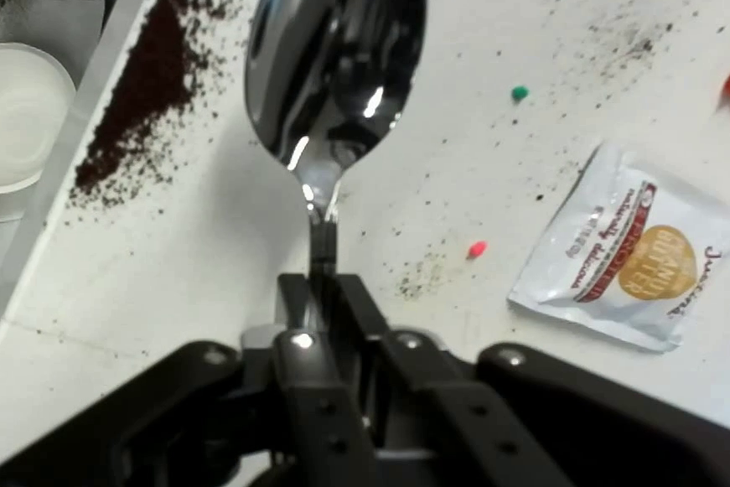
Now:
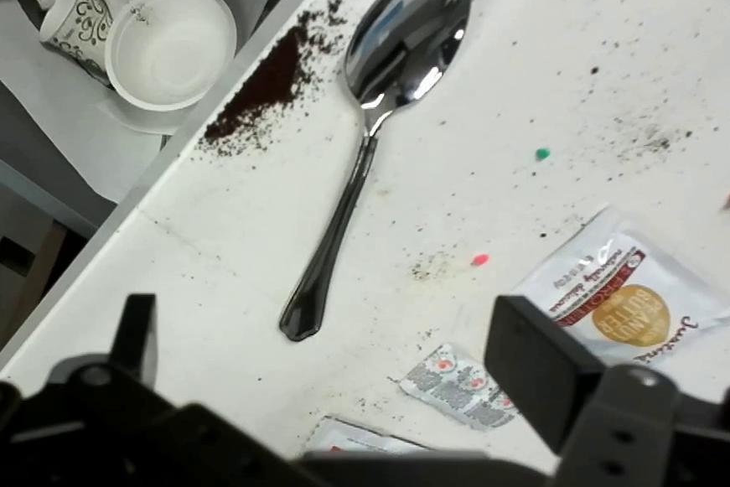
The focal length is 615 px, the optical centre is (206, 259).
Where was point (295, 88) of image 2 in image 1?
[189, 80]
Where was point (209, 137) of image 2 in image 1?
[84, 183]
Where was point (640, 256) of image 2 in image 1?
[652, 189]
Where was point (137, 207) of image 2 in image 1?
[4, 318]
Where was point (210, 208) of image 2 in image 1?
[115, 286]
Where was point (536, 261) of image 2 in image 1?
[539, 233]
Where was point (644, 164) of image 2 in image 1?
[630, 77]
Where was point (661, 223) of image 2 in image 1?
[660, 144]
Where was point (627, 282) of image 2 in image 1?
[646, 226]
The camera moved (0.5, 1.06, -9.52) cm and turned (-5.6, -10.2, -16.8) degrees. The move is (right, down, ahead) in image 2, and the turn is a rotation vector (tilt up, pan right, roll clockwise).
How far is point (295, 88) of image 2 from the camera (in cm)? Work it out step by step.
Same point in image 1: (189, 80)
Lens distortion: small
With the camera's turn undone = (189, 80) rotated by (5.6, 10.2, 16.8) degrees = (364, 29)
Parallax in x = 364 - 295 = 69 px
Pixels from centre = 364 - 206 = 158 px
Depth = (focal length * move right - pixels from centre * move ahead) / parallax = (615 * 0.5 - 158 * (-9.52)) / 69 = (307.5 - (-1504.16)) / 69 = 1811.66 / 69 = 26.3 cm
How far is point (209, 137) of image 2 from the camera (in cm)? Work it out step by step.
Same point in image 1: (84, 183)
Lens distortion: small
With the camera's turn undone = (84, 183) rotated by (5.6, 10.2, 16.8) degrees = (228, 107)
Parallax in y = 107 - 137 = -30 px
Pixels from centre = 107 - 259 = -152 px
Depth = (focal length * move down - pixels from centre * move ahead) / parallax = (615 * 1.06 - (-152) * (-9.52)) / (-30) = (651.9 - 1447.04) / (-30) = -795.14 / (-30) = 26.5 cm
